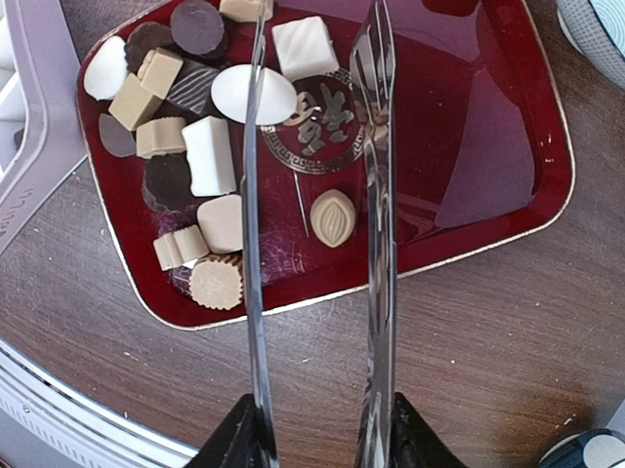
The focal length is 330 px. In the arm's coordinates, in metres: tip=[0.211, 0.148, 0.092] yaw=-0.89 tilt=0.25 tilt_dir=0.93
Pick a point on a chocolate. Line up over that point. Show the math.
Chocolate: pixel (118, 141)
Spot straight below the gripper: (331, 305)
Error right in the picture ≈ -0.108 m
Error up in the picture ≈ 0.092 m
Picture right, in the arm's axes = (cos(yaw), sin(yaw)) = (cos(-0.89), sin(-0.89)) = (0.629, -0.777)
Picture up, in the arm's axes = (-sin(yaw), cos(yaw)) = (0.777, 0.629)
Move = error right × picture right + error up × picture up = -0.108 × (0.629, -0.777) + 0.092 × (0.777, 0.629) = (0.004, 0.142) m
Target = tip + move = (0.211, 0.148) + (0.004, 0.142) = (0.215, 0.290) m
Distance to move = √(0.004² + 0.142²) = 0.142 m
Lined up to begin with (within 0.02 m)? 0.142 ≥ 0.02, so no
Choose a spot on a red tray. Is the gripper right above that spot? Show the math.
Red tray: pixel (484, 155)
Spot straight below the gripper: (331, 305)
Error right in the picture ≈ 0.080 m
Error up in the picture ≈ 0.079 m
Picture right, in the arm's axes = (cos(yaw), sin(yaw)) = (cos(-0.89), sin(-0.89)) = (0.629, -0.777)
Picture up, in the arm's axes = (-sin(yaw), cos(yaw)) = (0.777, 0.629)
Move = error right × picture right + error up × picture up = 0.080 × (0.629, -0.777) + 0.079 × (0.777, 0.629) = (0.112, -0.012) m
Target = tip + move = (0.211, 0.148) + (0.112, -0.012) = (0.323, 0.136) m
Distance to move = √(0.112² + (-0.012)²) = 0.113 m
Lined up (within 0.02 m)? 0.113 ≥ 0.02, so no
